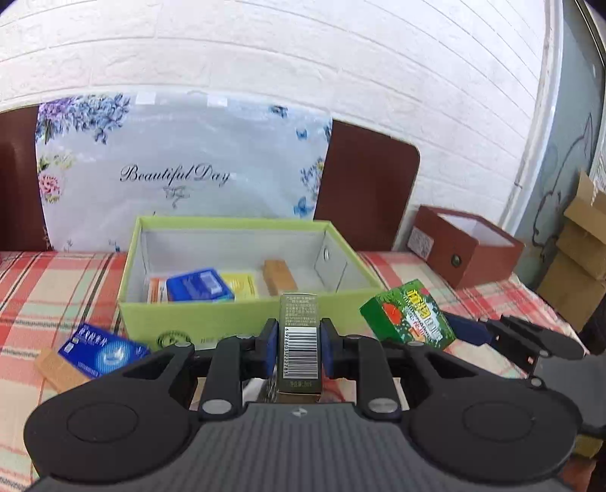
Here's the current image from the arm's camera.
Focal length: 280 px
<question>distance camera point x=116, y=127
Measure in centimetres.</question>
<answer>30.7 cm</answer>
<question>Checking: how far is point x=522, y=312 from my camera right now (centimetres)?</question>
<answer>48.7 cm</answer>
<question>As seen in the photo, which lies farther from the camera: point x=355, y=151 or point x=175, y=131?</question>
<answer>point x=355, y=151</answer>
